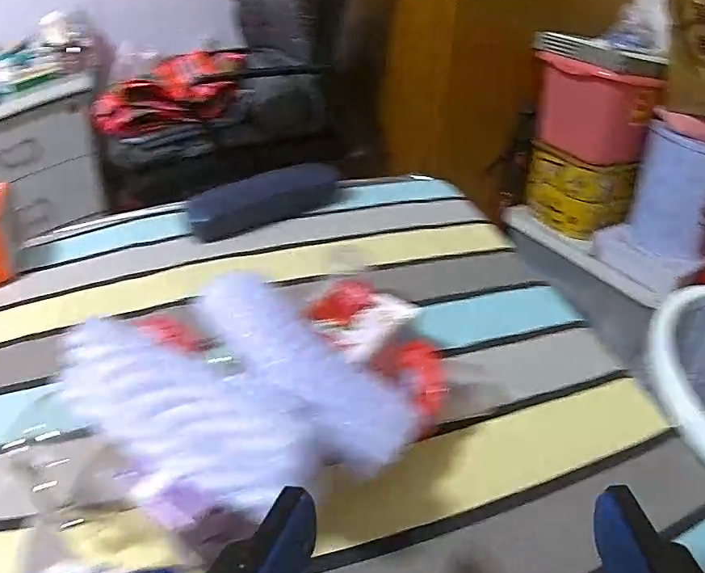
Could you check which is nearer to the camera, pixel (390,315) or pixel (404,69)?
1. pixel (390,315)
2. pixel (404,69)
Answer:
1.
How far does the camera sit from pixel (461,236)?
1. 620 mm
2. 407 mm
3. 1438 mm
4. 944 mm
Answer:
2.
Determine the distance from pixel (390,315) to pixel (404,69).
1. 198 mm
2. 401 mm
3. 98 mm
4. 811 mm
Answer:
4.
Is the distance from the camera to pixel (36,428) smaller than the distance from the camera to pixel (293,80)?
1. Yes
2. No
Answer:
1.
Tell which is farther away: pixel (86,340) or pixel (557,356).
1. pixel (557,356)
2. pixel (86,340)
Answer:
1.
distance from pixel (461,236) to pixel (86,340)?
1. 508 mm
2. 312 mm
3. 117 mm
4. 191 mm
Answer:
2.
